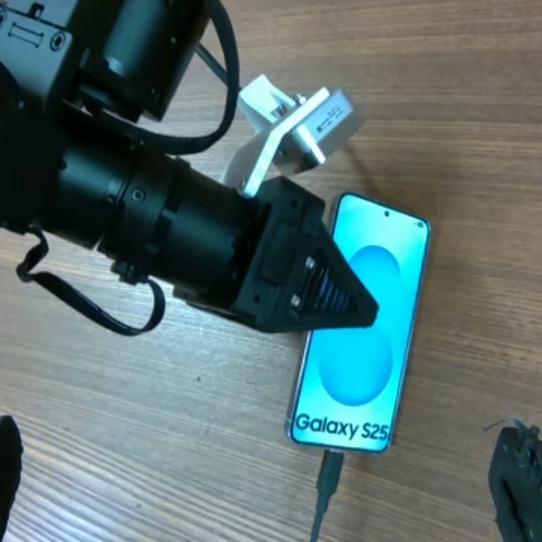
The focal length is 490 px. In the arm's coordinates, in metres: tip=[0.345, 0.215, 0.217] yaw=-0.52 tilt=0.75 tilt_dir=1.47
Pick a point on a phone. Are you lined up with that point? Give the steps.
Phone: pixel (380, 362)
Spot straight below the gripper: (384, 411)
Gap right in the image ≈ 0.000 m
Gap up in the image ≈ 0.029 m
Image right, in the arm's axes = (cos(yaw), sin(yaw)) = (cos(-0.52), sin(-0.52)) = (0.868, -0.497)
Image up, in the arm's axes = (-sin(yaw), cos(yaw)) = (0.497, 0.868)
Move = gap right · image right + gap up · image up = 0.000 · (0.868, -0.497) + 0.029 · (0.497, 0.868) = (0.014, 0.025) m
Target = tip + move = (0.345, 0.215) + (0.014, 0.025) = (0.359, 0.240) m
Distance to move = √(0.014² + 0.025²) = 0.029 m
Lined up (within 0.02 m)? 0.029 ≥ 0.02, so no
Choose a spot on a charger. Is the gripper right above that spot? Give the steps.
Charger: pixel (330, 481)
Spot straight below the gripper: (384, 411)
Gap right in the image ≈ -0.034 m
Gap up in the image ≈ -0.041 m
Image right, in the arm's axes = (cos(yaw), sin(yaw)) = (cos(-0.52), sin(-0.52)) = (0.868, -0.497)
Image up, in the arm's axes = (-sin(yaw), cos(yaw)) = (0.497, 0.868)
Move = gap right · image right + gap up · image up = -0.034 · (0.868, -0.497) + (-0.041) · (0.497, 0.868) = (-0.050, -0.019) m
Target = tip + move = (0.345, 0.215) + (-0.050, -0.019) = (0.295, 0.196) m
Distance to move = √((-0.050)² + (-0.019)²) = 0.053 m
Lined up (within 0.02 m)? 0.053 ≥ 0.02, so no
